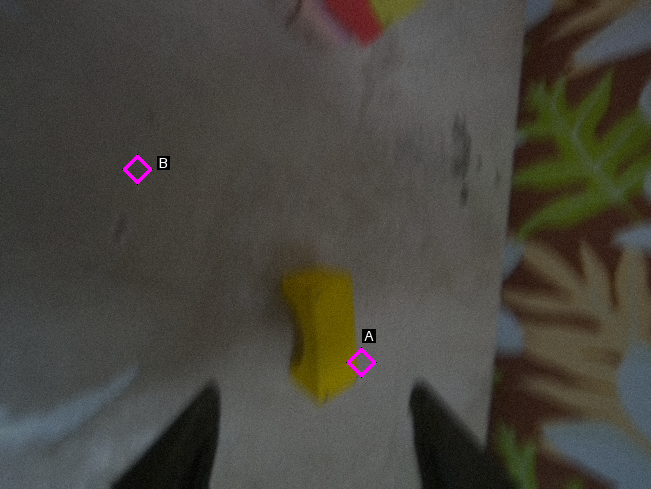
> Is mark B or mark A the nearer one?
Mark B.
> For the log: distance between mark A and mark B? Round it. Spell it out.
Eighteen centimetres.
